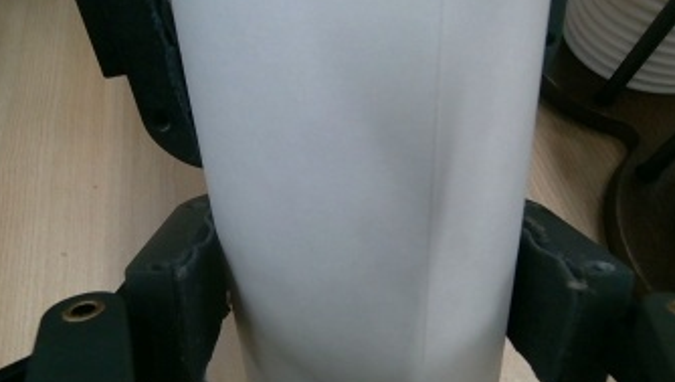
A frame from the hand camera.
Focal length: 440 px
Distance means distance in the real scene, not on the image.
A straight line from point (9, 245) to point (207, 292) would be 17.2 cm long.
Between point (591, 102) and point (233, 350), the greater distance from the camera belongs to point (591, 102).
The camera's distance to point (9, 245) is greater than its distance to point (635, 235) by 2.6 cm.
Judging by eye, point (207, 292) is 7.5 cm from the camera.
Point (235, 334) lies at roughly 16.7 cm from the camera.
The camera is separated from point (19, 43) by 25.3 cm.
